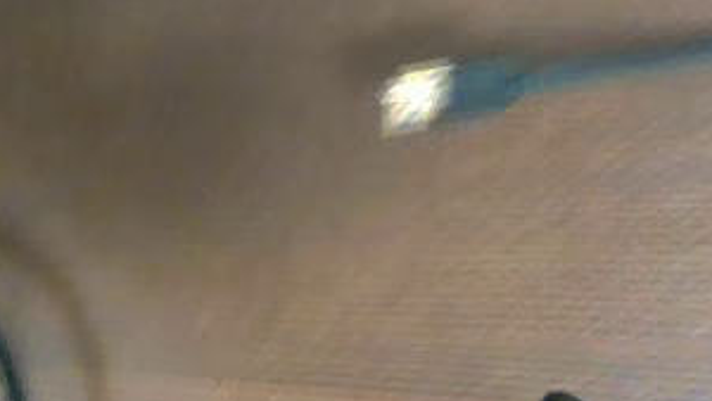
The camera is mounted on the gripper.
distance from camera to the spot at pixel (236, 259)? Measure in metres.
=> 0.223 meters
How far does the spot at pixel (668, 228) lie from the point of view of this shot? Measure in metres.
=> 0.200 meters
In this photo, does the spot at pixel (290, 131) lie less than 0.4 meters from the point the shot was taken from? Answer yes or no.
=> yes
